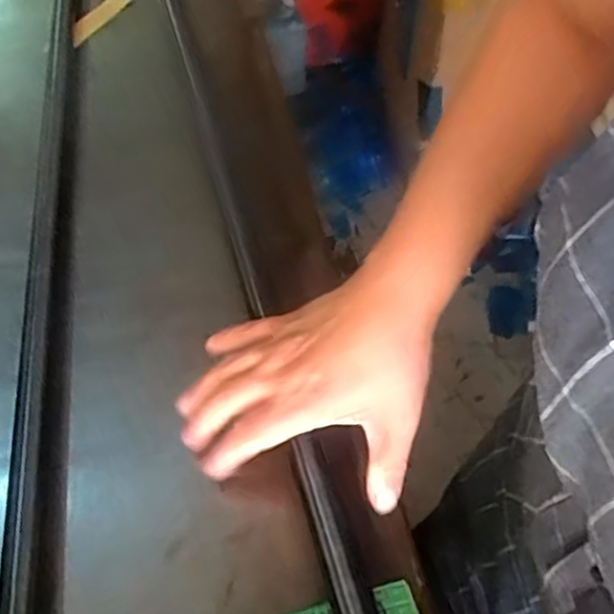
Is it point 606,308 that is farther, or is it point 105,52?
point 105,52

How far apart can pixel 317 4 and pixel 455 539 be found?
1.418 metres

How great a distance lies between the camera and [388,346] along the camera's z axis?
0.365 meters

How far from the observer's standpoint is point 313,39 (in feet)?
5.511

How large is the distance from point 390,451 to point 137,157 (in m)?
0.381

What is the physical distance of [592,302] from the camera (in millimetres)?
216

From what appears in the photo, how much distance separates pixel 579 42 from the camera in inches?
13.15

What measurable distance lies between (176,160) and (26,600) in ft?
1.300

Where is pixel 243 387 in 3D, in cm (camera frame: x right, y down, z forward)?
(-3.8, 4.7, 39.1)

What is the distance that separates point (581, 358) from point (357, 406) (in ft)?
0.545

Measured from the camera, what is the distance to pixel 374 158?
164.5cm

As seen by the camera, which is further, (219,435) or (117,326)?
(117,326)

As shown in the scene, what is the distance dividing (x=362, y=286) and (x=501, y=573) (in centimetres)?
24.0

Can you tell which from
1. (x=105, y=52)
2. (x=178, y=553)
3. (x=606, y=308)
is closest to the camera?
(x=606, y=308)

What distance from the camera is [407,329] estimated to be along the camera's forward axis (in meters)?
0.363

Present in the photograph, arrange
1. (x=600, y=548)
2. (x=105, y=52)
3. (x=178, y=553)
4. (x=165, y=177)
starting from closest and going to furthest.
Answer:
(x=600, y=548) → (x=178, y=553) → (x=165, y=177) → (x=105, y=52)

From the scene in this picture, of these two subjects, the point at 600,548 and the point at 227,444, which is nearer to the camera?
the point at 600,548

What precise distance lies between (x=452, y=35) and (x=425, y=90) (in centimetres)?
17.1

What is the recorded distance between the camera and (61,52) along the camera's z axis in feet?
2.129

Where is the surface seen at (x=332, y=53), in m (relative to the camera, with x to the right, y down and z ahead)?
(0.068, -0.668, 1.742)

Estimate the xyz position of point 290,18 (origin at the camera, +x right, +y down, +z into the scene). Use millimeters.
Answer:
(-40, -706, 1612)

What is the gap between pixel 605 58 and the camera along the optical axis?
1.110 feet

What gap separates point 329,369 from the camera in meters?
0.369
